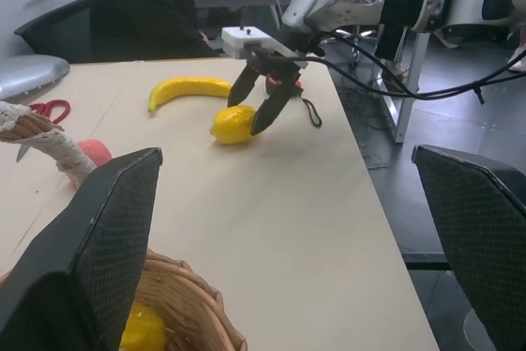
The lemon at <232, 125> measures five centimetres across.
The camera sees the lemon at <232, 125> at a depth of forty-eight centimetres.
